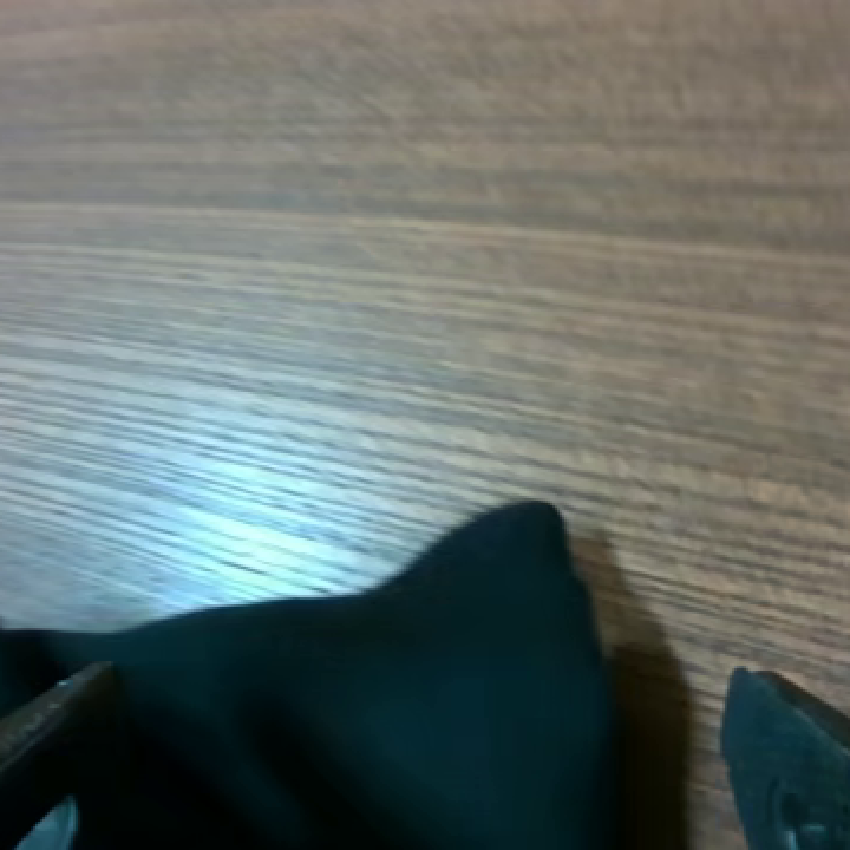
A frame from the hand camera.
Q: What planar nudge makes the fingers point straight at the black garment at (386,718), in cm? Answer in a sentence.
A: The in-plane displacement between the gripper axis and the black garment amounts to 0.8 centimetres left and 1.1 centimetres down.
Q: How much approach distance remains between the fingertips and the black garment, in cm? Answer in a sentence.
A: The along-axis distance from the fingertips to the black garment works out to 0.8 centimetres.
